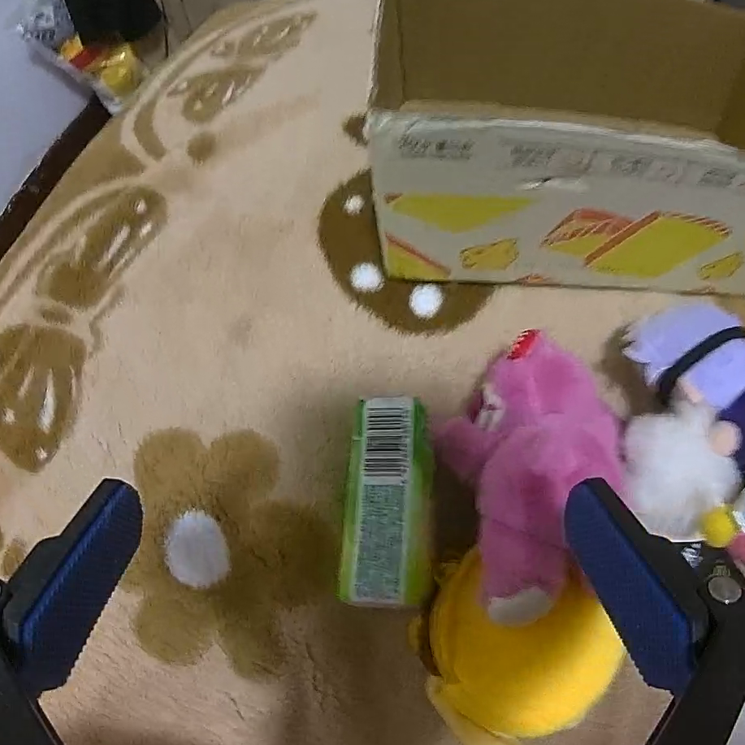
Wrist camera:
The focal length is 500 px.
est. distance the pink plush seen at (532,451) to the purple-hatted doll seen at (715,394) (centimetres) ... 8.4
breadth of the green tissue pack (centimetres) ... 2.9
the purple-hatted doll camera distance (centimetres) ... 15.7
Euclidean distance the yellow plush seen at (524,654) to the green tissue pack seen at (387,500) (centimetres) ... 7.1
